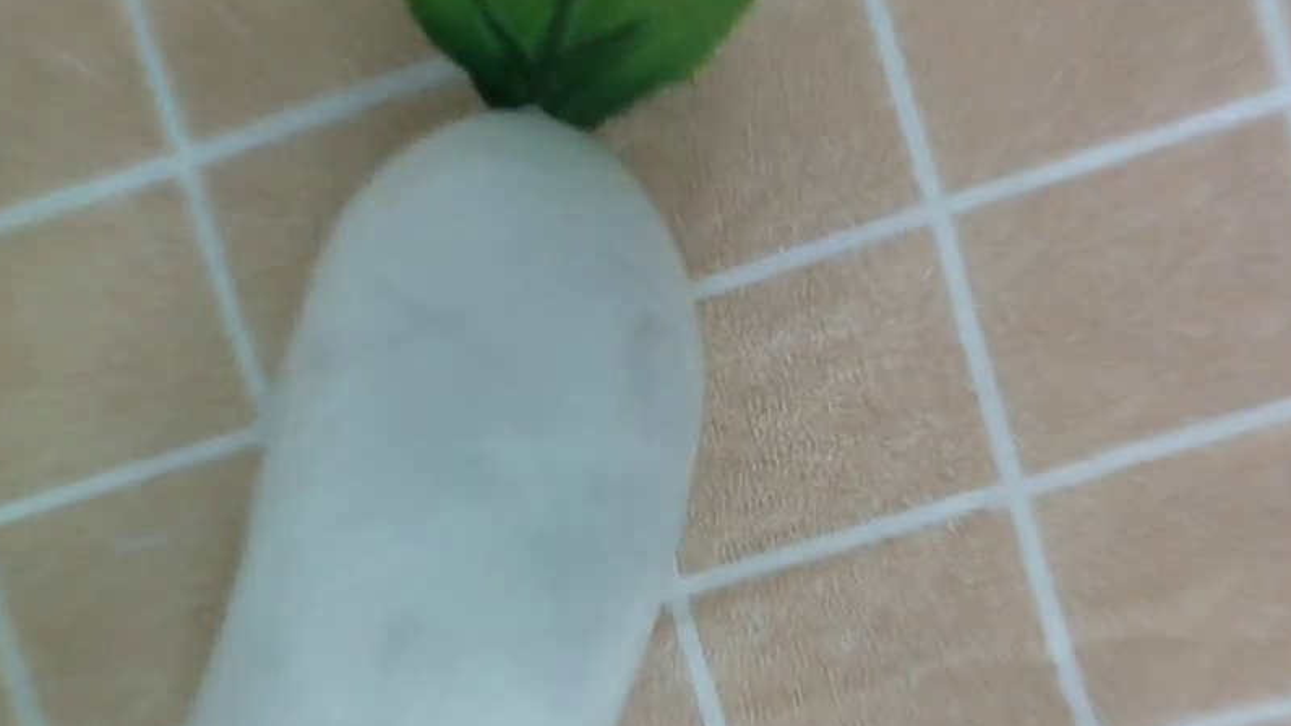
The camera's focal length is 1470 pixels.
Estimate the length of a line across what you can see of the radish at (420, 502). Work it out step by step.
True span ≈ 4.7 cm
Edges: (265, 460), (672, 570)
Span in pixels = √((672 − 265)² + (570 − 460)²) = 422 px
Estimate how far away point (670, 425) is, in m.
0.151
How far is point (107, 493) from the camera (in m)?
0.204
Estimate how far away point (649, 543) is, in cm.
15.1
